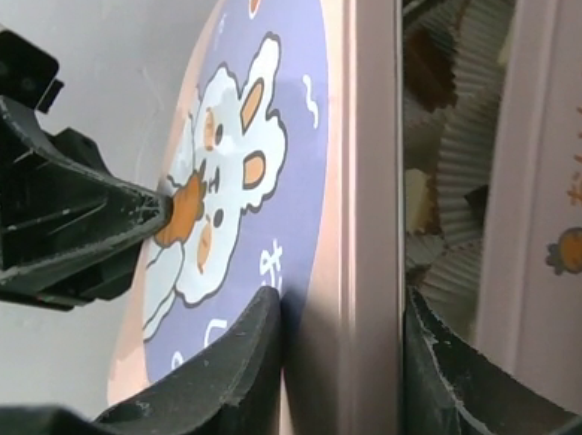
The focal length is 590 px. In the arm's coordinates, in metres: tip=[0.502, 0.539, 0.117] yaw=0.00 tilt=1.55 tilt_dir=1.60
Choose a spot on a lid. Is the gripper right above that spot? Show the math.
Lid: at (279, 176)
Spot straight below the gripper: (498, 346)
Gap right in the image ≈ 0.006 m (measured in the arm's xy plane; from this camera angle, the point appears left of the landing spot)
Gap up in the image ≈ 0.025 m
Image right, in the arm's axes = (cos(yaw), sin(yaw)) = (cos(0.00), sin(0.00)) = (1.000, 0.000)
Image up, in the arm's axes = (-sin(yaw), cos(yaw)) = (0.000, 1.000)
Move = gap right * image right + gap up * image up = 0.006 * (1.000, 0.000) + 0.025 * (0.000, 1.000) = (0.006, 0.025) m
Goal = tip + move = (0.502, 0.539) + (0.006, 0.025) = (0.508, 0.564) m
Distance to move = sqrt(0.006^2 + 0.025^2) = 0.026 m
Lined up (within 0.02 m)? 0.026 >= 0.02, so no
